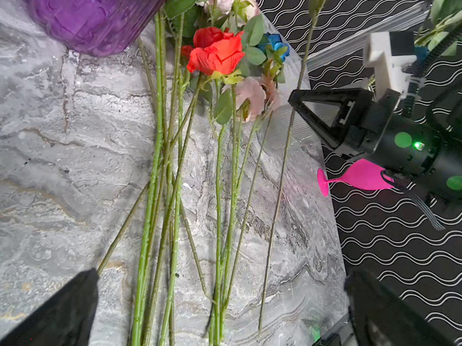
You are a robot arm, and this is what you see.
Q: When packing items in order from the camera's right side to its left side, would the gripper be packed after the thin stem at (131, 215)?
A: no
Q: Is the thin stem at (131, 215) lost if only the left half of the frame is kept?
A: no
